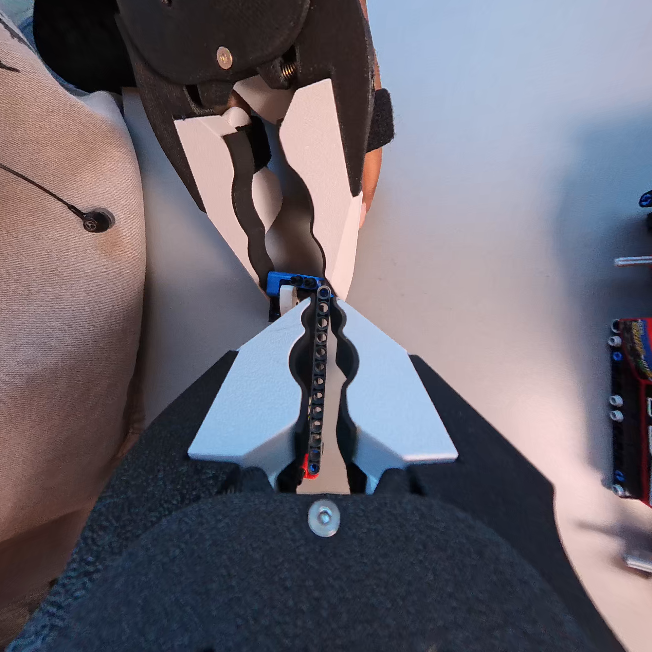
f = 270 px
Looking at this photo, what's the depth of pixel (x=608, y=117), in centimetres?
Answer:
Depth: 15.3 centimetres.
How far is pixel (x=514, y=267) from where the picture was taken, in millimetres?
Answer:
Maybe 161 millimetres.
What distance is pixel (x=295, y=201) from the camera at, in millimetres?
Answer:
Its depth is about 185 millimetres.
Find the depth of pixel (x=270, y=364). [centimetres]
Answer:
It's about 9.0 centimetres away.
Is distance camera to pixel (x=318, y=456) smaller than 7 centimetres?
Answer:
No.
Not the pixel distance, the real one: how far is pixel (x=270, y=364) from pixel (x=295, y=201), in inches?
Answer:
That's roughly 5.4 inches.
